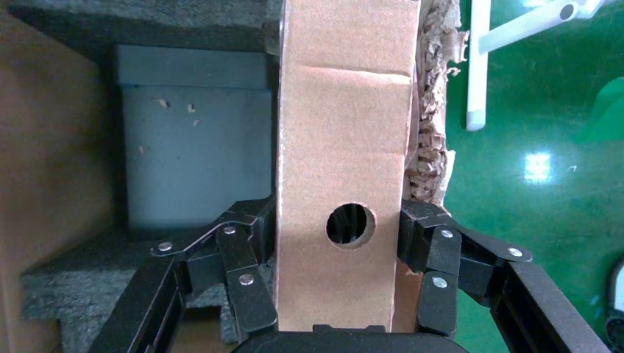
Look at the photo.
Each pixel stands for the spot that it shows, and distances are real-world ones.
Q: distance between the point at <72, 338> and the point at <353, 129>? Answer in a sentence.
Between the point at <72, 338> and the point at <353, 129>, the distance is 32.1cm.
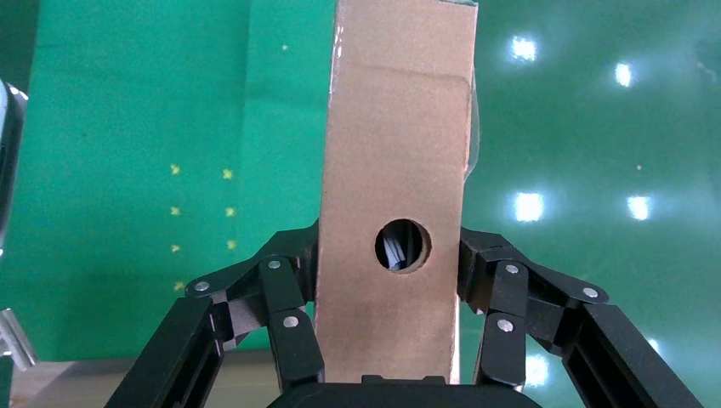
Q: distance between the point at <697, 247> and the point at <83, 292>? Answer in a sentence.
Between the point at <697, 247> and the point at <83, 292>, the distance is 98.5cm.
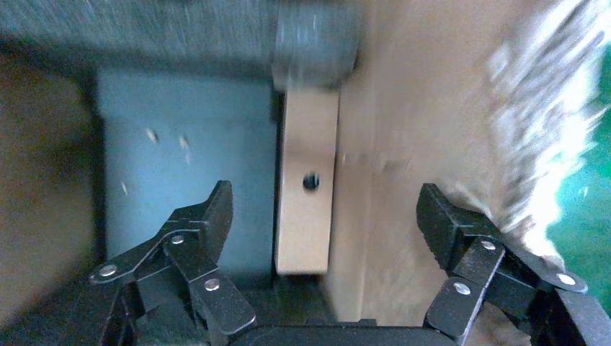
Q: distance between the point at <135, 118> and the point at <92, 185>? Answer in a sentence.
Between the point at <135, 118> and the point at <92, 185>, the distance is 7.8cm.
